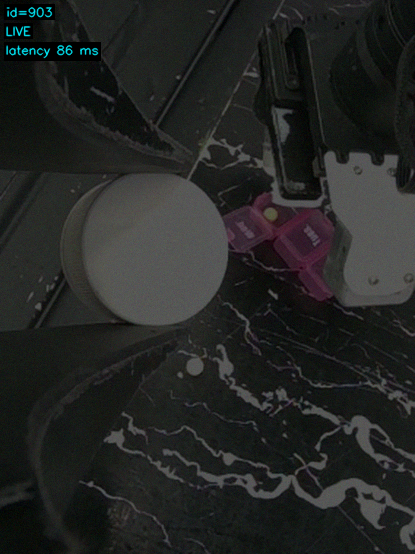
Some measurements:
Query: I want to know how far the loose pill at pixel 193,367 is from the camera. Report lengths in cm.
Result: 37 centimetres.
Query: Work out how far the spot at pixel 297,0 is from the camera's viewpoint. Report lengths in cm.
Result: 51 centimetres.
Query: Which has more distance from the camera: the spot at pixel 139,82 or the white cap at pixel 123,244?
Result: The spot at pixel 139,82.
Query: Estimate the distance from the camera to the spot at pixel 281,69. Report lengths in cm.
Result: 30 centimetres.
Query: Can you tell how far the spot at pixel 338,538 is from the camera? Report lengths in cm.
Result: 35 centimetres.
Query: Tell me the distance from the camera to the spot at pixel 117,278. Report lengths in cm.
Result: 13 centimetres.
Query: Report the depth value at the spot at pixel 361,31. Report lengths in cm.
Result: 25 centimetres.
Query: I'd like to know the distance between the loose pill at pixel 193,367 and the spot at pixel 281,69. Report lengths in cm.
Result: 19 centimetres.
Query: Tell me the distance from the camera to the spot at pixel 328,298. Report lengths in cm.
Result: 41 centimetres.
